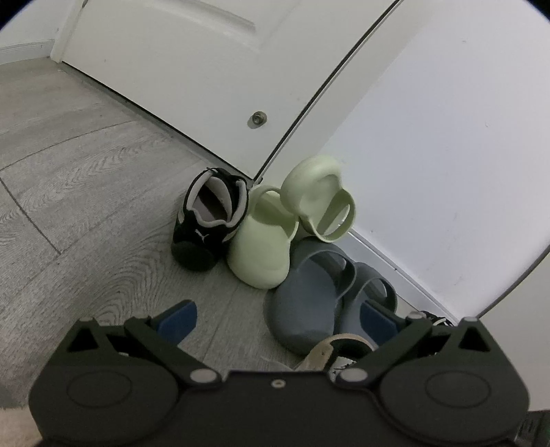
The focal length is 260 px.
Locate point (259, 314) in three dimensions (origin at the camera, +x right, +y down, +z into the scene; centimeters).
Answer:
(-2.9, 9.9, 35.9)

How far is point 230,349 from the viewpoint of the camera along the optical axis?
0.952 feet

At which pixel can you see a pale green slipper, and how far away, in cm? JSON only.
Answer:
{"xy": [261, 251], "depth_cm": 39.2}

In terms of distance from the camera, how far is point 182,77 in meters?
0.48

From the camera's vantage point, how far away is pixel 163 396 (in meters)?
0.05

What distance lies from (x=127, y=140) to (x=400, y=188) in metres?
0.61

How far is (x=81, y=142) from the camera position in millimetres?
353

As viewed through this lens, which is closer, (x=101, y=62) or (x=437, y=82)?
(x=437, y=82)

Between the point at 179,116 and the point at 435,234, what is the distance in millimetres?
696

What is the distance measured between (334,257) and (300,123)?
0.922 feet

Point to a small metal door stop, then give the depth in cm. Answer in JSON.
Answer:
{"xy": [259, 119], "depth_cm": 50.8}

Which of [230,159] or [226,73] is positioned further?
[230,159]

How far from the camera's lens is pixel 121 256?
0.28 m

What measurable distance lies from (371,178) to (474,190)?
271mm

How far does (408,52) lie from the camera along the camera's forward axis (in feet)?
1.21

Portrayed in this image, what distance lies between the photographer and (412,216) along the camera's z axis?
573 mm

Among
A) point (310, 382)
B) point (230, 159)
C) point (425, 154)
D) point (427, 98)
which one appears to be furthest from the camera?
point (230, 159)

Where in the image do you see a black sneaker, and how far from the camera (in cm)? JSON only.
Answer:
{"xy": [203, 224], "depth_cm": 29.3}

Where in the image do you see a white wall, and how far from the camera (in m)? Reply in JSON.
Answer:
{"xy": [447, 138], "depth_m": 0.449}

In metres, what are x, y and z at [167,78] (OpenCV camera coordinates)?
(-0.267, -0.390, 0.481)

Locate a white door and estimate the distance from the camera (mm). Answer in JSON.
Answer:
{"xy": [189, 69], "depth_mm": 461}

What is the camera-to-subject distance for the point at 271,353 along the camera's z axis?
0.32 meters
